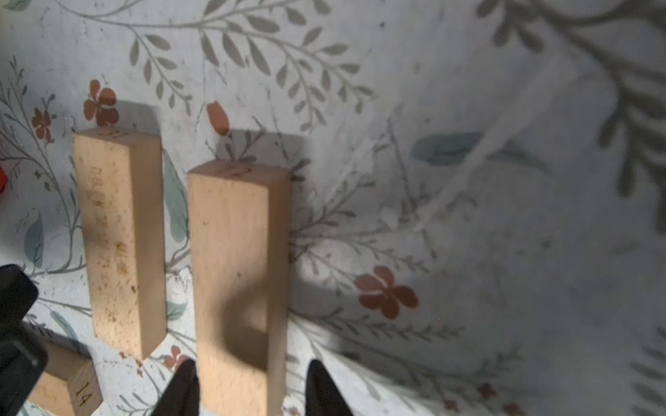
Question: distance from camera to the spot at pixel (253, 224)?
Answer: Approx. 0.085 metres.

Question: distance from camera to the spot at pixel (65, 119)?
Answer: Approx. 0.110 metres.

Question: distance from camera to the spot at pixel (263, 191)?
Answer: Approx. 0.081 metres.

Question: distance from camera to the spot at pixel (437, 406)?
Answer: Approx. 0.105 metres.

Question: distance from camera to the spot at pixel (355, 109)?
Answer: Approx. 0.084 metres.

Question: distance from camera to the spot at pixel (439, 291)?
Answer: Approx. 0.094 metres.

